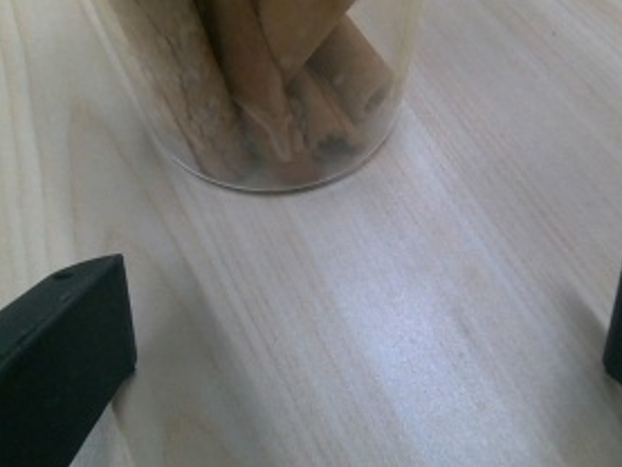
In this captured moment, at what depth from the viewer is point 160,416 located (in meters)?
0.092

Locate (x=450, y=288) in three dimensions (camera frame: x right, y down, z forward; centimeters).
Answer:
(2.9, 1.2, 10.2)

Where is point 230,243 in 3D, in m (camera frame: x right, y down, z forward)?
(-0.018, 0.002, 0.109)

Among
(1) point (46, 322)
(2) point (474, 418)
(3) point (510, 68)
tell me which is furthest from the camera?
(3) point (510, 68)

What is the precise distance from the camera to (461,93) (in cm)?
12.8

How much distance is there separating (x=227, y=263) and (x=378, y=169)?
0.137 ft

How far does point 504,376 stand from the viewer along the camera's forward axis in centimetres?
9.3

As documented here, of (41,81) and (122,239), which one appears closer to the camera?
(122,239)

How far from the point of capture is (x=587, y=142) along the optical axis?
0.391 ft

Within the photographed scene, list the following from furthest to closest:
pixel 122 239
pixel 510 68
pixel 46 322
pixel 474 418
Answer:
pixel 510 68
pixel 122 239
pixel 474 418
pixel 46 322

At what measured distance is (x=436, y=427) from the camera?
89 millimetres

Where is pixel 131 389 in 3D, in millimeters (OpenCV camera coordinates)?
(-35, 30, 95)

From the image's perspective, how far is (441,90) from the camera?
0.420 feet

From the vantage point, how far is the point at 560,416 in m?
0.090

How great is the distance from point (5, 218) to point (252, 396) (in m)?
0.071

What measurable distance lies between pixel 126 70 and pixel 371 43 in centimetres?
7.5

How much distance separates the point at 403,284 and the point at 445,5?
0.090 meters

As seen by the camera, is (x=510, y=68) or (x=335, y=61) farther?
(x=510, y=68)

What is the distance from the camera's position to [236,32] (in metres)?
0.083

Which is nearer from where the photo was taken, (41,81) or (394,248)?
(394,248)

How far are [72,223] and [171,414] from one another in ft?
0.164

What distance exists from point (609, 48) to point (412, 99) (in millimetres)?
60

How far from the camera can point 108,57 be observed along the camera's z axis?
0.137 m
